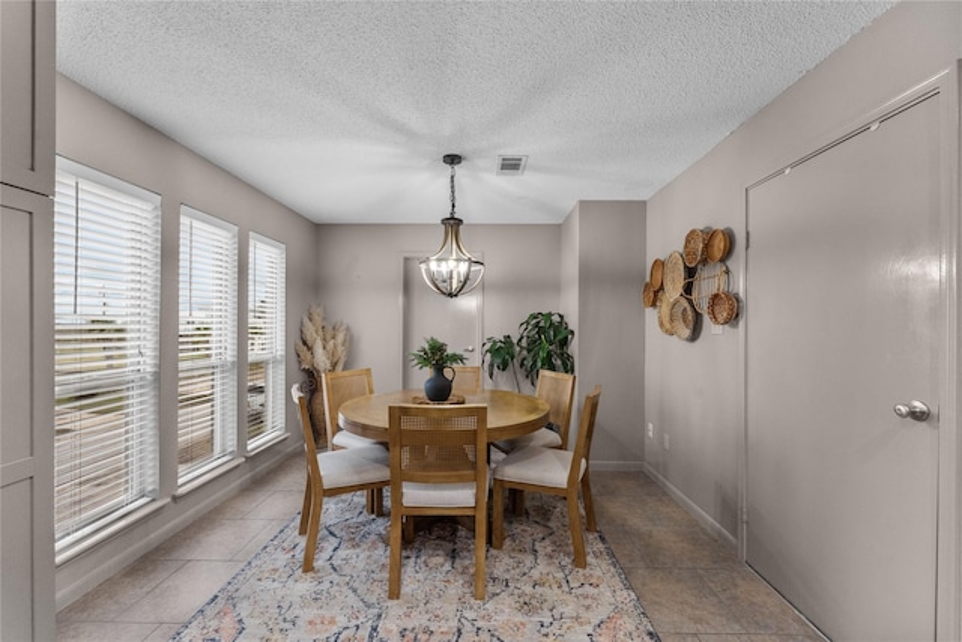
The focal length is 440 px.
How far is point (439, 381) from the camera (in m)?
2.820
